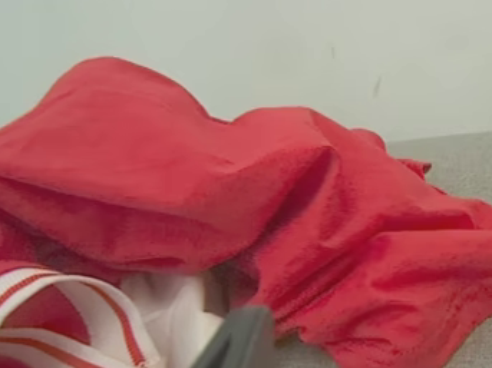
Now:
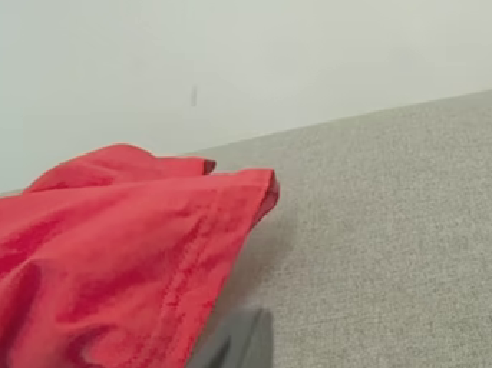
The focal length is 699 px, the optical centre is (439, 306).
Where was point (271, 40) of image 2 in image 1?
[465, 41]
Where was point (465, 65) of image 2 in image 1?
out of view
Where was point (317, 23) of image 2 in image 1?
out of view
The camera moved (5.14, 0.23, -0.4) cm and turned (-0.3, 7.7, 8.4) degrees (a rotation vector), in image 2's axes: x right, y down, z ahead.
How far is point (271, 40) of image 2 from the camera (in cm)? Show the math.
In image 1: (465, 41)
Lens distortion: small
With the camera's turn undone = (465, 41) rotated by (0.3, -7.7, -8.4) degrees = (331, 41)
Disparity in x = 331 - 271 = 60 px
Pixels from centre = 331 - 439 = -108 px
Depth = (focal length × move right - pixels from centre × move ahead) / disparity = (699 × 5.14 - (-108) × (-0.4)) / 60 = (3592.86 - 43.2) / 60 = 3549.66 / 60 = 59.2 cm
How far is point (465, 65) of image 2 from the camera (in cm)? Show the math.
In image 1: out of view, so can't triangulate
Depth ≈ 60.7 cm
